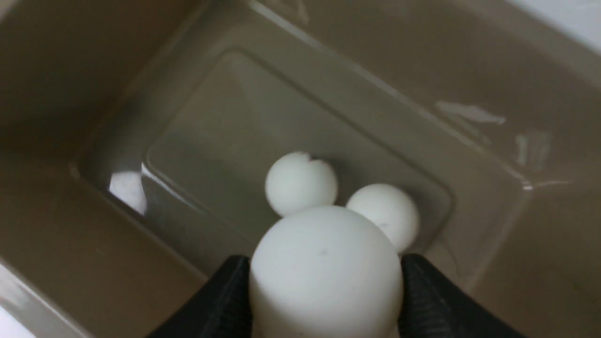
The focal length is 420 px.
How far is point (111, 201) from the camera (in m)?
0.255
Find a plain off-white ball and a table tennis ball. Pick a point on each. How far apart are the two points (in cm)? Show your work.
Plain off-white ball: at (301, 183), depth: about 21.7 cm
Table tennis ball: at (326, 275), depth: about 9.5 cm
Offset across the image: about 2.0 cm
Depth offset = 21.7 - 9.5 = 12.2 cm
Straight-line distance = sqrt(offset across the image^2 + depth offset^2) = sqrt(2.0^2 + 12.2^2) = 12.4 cm
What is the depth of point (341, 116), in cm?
25.9
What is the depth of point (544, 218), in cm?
23.1
